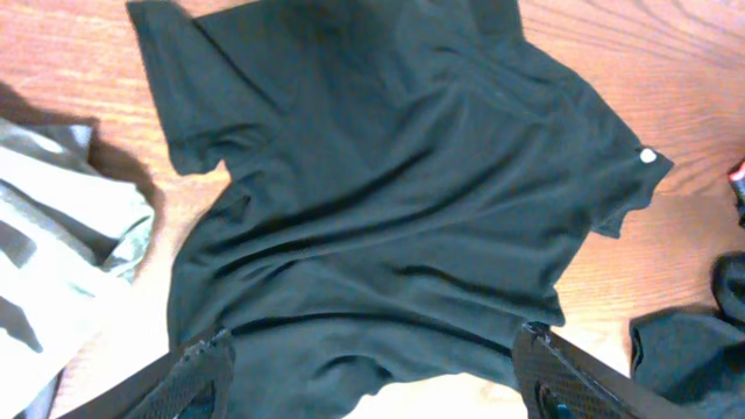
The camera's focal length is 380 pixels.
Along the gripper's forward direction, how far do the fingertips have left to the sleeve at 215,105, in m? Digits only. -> 0.273
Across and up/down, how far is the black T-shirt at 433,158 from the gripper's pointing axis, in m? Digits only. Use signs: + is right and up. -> [+0.062, -0.057]
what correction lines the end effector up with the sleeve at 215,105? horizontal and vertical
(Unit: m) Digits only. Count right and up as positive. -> [-0.143, +0.008]
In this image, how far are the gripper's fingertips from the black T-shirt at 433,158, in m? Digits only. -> 0.328
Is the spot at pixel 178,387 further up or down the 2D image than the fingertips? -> down
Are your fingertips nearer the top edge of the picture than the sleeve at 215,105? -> no
